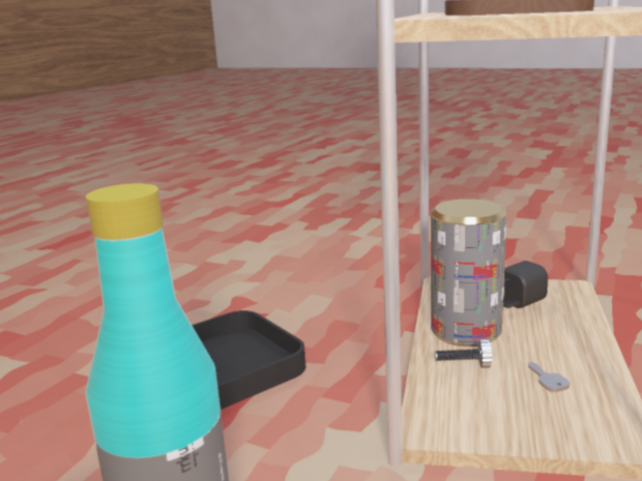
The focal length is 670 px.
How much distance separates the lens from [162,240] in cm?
30.3

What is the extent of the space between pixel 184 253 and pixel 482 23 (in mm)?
625

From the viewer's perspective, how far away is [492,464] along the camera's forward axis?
1.482 ft

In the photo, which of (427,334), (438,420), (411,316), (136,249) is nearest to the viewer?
(136,249)

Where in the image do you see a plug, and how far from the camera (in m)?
[524,284], 0.642 m

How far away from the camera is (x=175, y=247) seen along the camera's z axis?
3.059ft

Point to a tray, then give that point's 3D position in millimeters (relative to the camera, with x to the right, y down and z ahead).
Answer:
(520, 5), at (127, -149, 416)

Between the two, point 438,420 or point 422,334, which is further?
point 422,334

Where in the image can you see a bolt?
(468,354)

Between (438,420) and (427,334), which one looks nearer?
(438,420)

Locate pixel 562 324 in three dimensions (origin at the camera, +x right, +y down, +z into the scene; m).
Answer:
(0.230, 0.080, 0.622)

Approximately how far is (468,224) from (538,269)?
149 mm

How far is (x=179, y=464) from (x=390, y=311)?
0.17 metres

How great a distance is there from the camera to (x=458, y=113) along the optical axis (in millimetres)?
1943

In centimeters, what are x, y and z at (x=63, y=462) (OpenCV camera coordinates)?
(-18.6, 16.1, 49.4)

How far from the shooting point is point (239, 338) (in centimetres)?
65.5

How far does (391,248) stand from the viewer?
40.9 cm

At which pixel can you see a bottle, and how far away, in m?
(148,357), 0.300 m

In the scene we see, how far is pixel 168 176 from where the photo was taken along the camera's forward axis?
1.35 meters

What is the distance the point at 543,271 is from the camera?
657 mm

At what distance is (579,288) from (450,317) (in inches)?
7.78
